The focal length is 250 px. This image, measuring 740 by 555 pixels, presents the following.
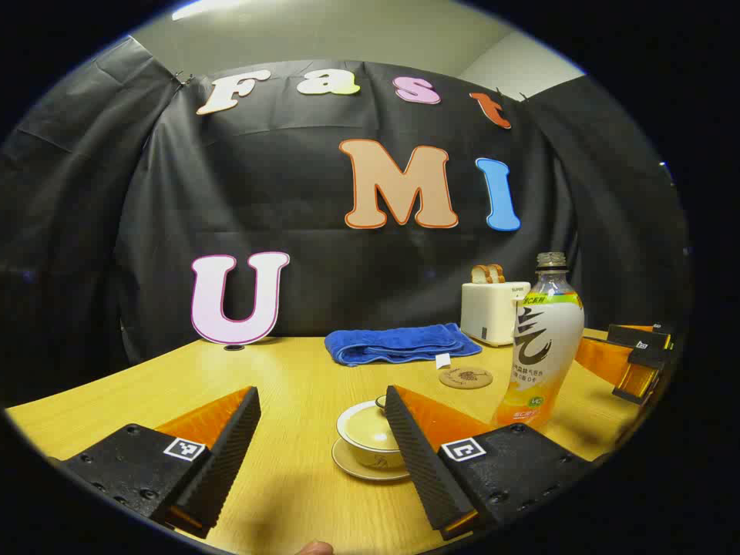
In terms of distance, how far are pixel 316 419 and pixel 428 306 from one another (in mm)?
525

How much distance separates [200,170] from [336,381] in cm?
79.5

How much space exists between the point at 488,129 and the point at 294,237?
837mm

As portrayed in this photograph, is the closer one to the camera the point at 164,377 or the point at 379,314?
the point at 164,377

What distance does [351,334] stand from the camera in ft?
1.822

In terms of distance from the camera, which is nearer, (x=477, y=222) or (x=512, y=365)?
(x=512, y=365)

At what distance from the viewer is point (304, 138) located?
644 millimetres

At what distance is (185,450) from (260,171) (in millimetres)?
772

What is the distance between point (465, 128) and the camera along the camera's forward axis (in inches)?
27.21

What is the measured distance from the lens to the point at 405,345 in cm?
50.0

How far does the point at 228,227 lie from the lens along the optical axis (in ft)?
2.020

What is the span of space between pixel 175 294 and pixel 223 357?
0.988ft

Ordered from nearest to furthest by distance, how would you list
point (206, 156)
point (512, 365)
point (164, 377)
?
point (512, 365) → point (164, 377) → point (206, 156)

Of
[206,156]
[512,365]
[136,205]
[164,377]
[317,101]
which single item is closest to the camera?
[512,365]

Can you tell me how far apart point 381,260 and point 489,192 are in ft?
1.418

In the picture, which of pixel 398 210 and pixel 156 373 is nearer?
pixel 156 373

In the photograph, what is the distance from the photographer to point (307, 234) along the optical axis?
2.137 feet

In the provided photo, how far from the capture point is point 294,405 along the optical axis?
26.5 cm

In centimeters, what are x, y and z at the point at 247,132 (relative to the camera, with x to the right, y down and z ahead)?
(-37.7, -56.4, 61.7)

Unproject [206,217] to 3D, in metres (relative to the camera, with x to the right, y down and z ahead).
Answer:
(-0.476, -0.211, 0.599)

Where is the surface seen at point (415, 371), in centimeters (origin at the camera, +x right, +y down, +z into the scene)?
(8.7, 18.5, 40.5)

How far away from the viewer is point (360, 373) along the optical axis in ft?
1.306

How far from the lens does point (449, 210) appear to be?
0.678 m
